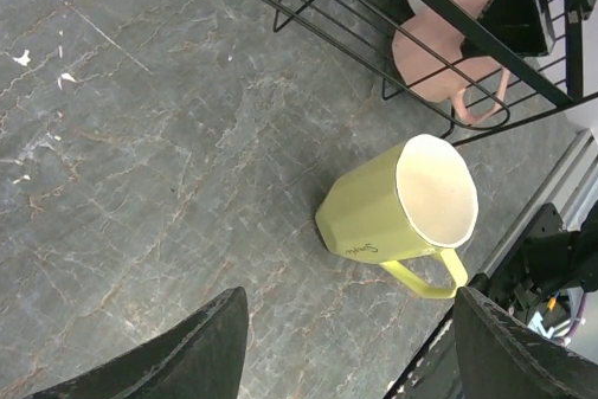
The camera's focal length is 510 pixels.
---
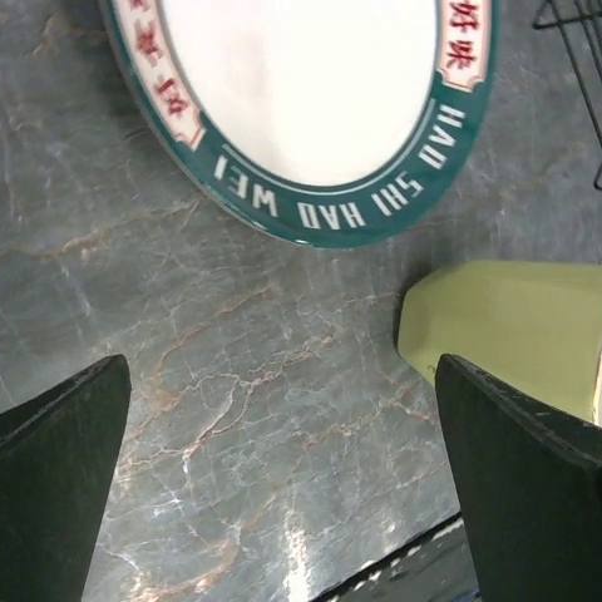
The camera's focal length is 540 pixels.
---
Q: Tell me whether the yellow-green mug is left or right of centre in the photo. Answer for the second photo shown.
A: right
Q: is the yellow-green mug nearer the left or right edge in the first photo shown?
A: right
